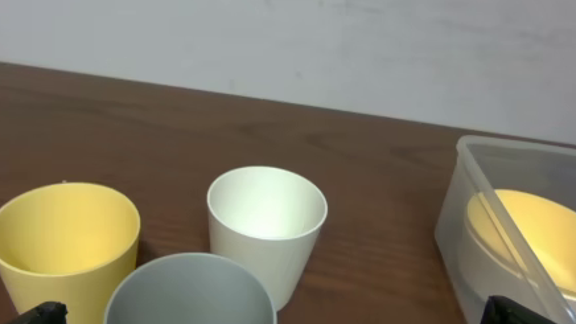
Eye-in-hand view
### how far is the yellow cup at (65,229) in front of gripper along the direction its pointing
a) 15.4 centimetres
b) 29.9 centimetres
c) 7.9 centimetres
a

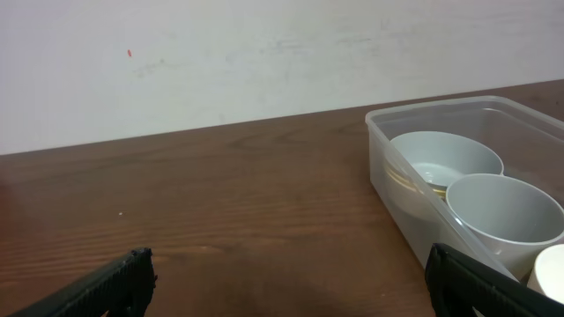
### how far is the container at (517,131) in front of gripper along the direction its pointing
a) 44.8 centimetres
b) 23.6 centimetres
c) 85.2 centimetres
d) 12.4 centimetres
b

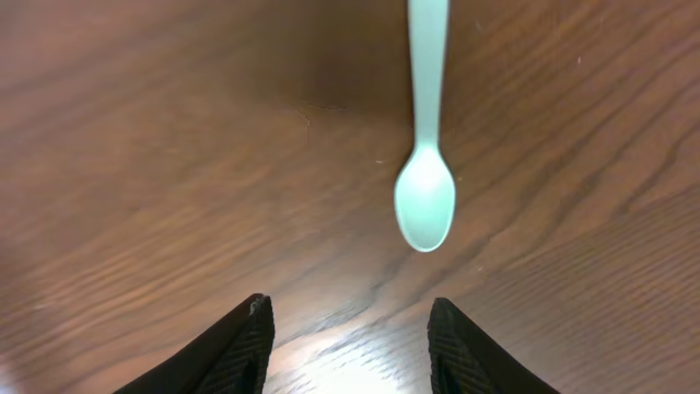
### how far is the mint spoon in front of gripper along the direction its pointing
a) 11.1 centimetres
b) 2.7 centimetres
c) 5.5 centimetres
a

